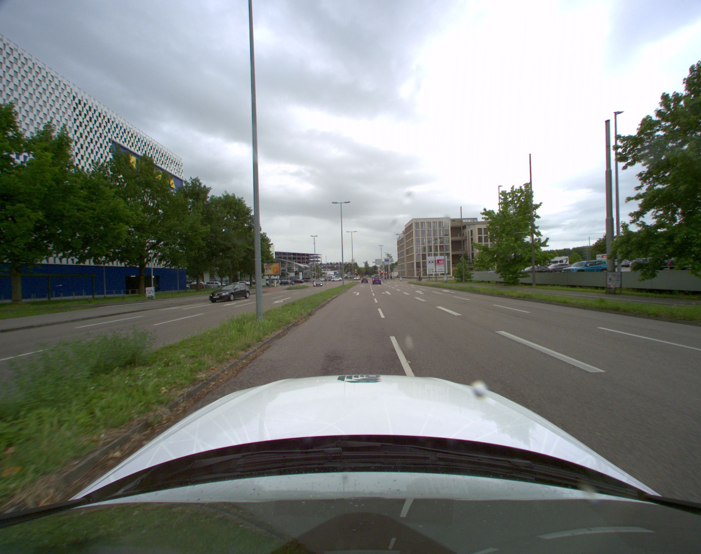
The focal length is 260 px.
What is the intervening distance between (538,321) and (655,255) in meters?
8.29

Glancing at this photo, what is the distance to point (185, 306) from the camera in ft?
64.9

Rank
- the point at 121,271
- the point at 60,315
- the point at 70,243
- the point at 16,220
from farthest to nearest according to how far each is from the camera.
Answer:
the point at 121,271 > the point at 70,243 > the point at 16,220 > the point at 60,315

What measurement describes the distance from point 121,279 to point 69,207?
29143 millimetres

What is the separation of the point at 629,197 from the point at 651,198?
700mm

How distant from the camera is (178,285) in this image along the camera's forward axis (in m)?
56.1

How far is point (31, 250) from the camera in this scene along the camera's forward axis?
20.8 meters

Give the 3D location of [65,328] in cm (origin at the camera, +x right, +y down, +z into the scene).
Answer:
(-1171, 212, 1057)

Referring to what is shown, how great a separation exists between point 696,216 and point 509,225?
16.7 meters

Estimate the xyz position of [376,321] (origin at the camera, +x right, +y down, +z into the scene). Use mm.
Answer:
(735, 1576, 9135)

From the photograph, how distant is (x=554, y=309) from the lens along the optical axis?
11.0m

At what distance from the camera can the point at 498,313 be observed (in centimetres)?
1022

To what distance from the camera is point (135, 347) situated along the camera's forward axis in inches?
164

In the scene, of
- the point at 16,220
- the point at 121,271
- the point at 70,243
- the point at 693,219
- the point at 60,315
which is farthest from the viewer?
the point at 121,271

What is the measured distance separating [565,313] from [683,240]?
25.5 feet

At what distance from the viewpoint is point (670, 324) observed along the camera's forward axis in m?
7.61

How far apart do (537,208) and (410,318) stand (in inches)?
920

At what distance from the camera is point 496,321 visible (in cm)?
849

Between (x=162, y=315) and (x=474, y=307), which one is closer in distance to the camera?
(x=474, y=307)

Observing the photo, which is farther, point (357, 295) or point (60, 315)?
point (357, 295)

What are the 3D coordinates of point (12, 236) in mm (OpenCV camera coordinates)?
(-25297, -2820, 19373)

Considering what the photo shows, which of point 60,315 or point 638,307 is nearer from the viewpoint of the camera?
point 638,307

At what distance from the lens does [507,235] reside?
25976 millimetres
